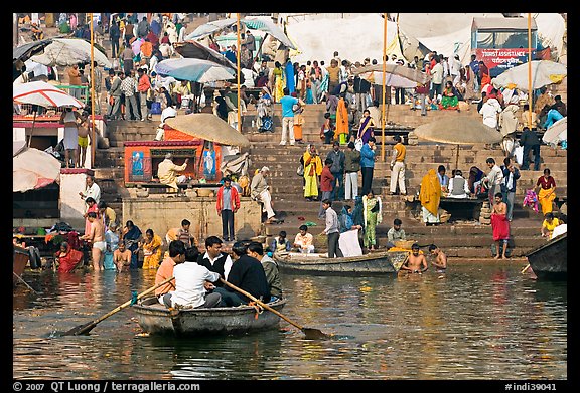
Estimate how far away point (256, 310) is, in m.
19.16
